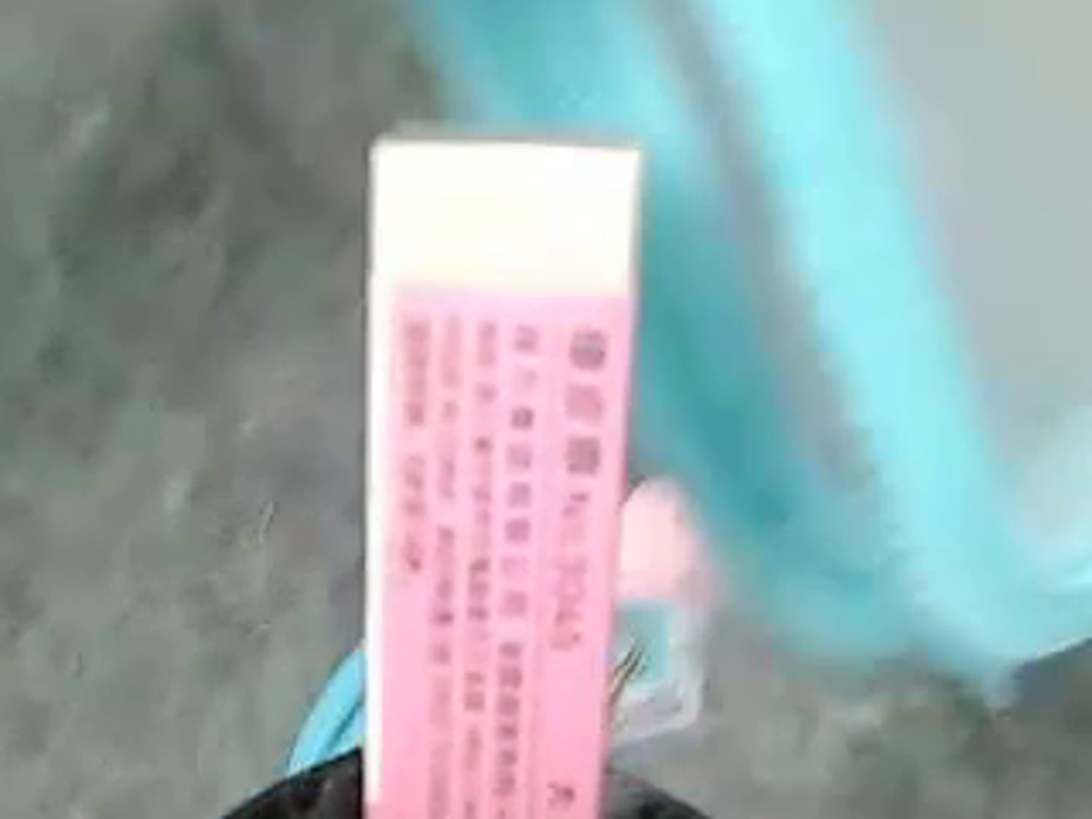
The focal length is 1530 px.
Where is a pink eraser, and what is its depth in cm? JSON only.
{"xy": [503, 243], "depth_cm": 10.0}
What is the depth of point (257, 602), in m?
0.220
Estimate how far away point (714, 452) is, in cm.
21.9
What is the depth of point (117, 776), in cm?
22.5
